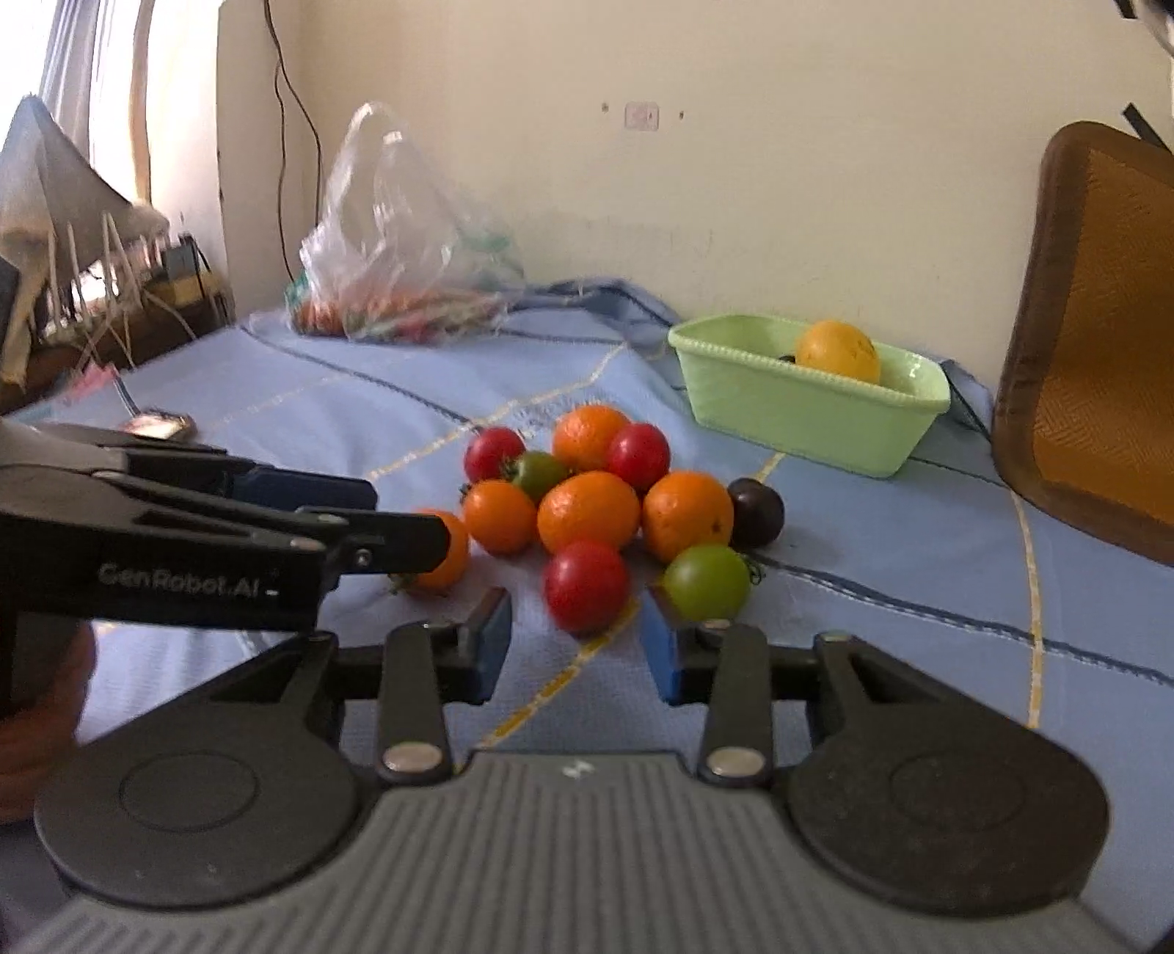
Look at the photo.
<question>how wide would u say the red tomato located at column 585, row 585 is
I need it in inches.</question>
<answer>My estimate is 1.2 in.</answer>
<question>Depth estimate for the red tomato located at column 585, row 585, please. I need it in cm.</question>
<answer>Maybe 17.0 cm.</answer>
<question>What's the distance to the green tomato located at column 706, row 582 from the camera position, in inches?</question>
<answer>Depth: 6.7 in.</answer>
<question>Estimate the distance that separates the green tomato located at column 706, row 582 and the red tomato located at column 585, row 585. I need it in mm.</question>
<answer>Best guess: 39 mm.</answer>
